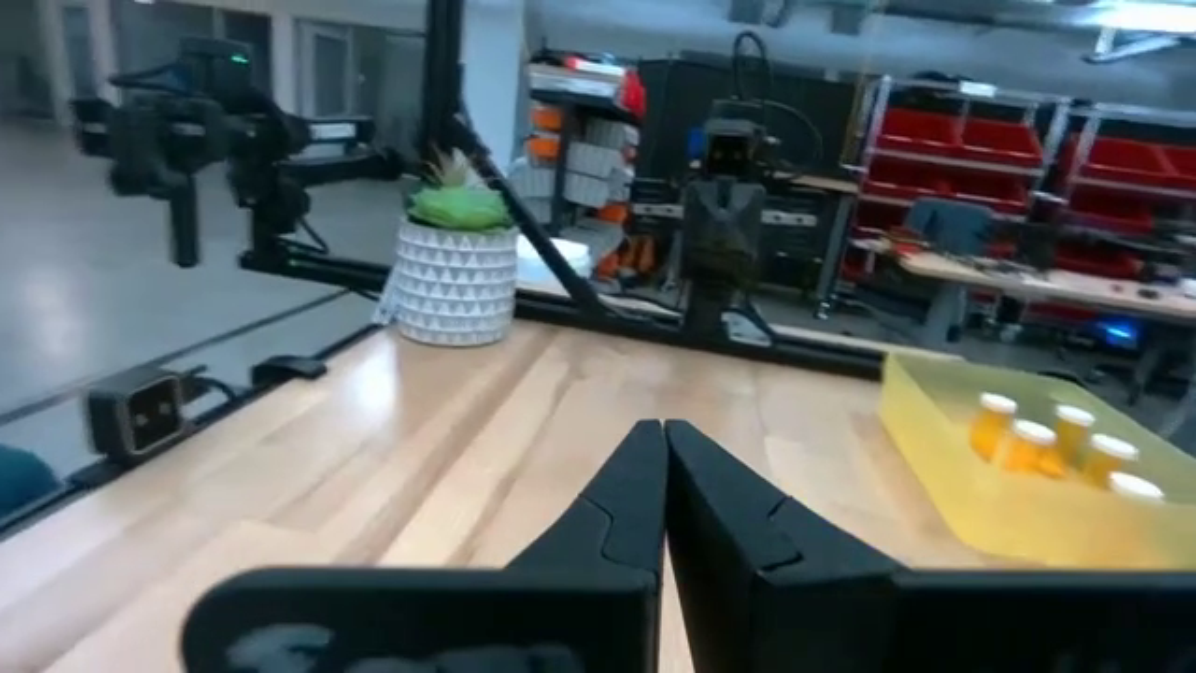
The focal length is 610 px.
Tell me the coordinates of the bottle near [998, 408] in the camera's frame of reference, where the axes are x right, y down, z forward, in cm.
(34.8, 6.0, 52.6)
